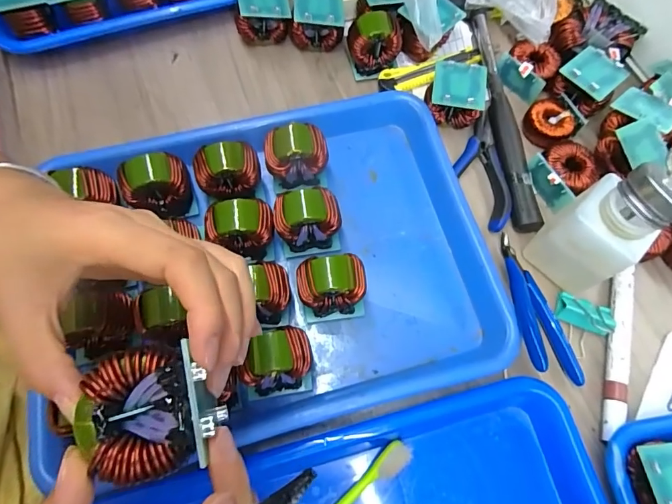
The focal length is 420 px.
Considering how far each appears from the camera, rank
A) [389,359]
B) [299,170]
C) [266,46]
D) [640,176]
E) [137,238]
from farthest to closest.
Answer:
[266,46] → [299,170] → [389,359] → [640,176] → [137,238]

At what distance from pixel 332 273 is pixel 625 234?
7.63 inches

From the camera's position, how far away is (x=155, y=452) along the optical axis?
153mm

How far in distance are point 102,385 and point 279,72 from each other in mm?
346

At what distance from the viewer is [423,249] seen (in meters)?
0.343

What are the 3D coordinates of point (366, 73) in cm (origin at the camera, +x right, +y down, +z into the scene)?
(3.0, -17.3, 40.3)

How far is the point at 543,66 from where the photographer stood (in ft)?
1.284

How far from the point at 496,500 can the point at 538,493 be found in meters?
0.029

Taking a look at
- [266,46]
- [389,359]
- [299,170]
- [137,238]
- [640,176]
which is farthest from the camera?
[266,46]

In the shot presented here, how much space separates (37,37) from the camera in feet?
1.245

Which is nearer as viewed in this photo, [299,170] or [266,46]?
[299,170]

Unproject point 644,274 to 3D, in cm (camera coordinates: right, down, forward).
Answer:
(26.8, 2.0, 35.1)

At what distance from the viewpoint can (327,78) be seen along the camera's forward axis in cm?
41.0

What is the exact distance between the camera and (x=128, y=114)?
1.311 feet

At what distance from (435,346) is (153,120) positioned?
1.071ft

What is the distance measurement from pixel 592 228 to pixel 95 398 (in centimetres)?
29.4

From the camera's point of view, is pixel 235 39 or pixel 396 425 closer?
pixel 396 425

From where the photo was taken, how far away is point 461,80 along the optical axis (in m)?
0.355

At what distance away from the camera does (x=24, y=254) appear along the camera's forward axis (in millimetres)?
169

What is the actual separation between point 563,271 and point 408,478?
7.59 inches

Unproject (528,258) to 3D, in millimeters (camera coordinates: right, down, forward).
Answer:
(163, 5, 344)

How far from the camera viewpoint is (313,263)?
0.950ft

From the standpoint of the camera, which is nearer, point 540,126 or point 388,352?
point 388,352
